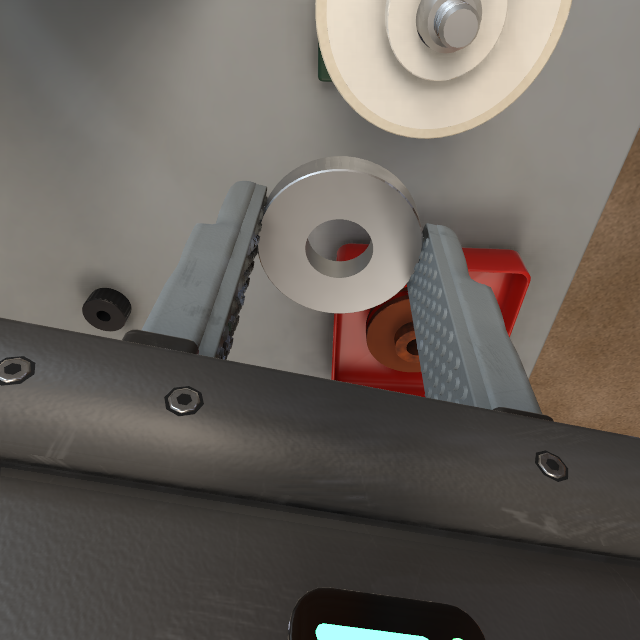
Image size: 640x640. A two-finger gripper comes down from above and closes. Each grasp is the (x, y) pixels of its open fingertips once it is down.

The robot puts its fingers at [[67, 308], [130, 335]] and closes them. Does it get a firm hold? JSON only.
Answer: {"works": false, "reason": "slips"}

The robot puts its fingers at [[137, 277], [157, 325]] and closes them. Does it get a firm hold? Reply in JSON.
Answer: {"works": false, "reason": "misses"}

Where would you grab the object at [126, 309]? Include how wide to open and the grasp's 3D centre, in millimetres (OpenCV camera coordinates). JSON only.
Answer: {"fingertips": [[77, 289], [140, 322]], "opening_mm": 61, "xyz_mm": [-195, -13, 441]}

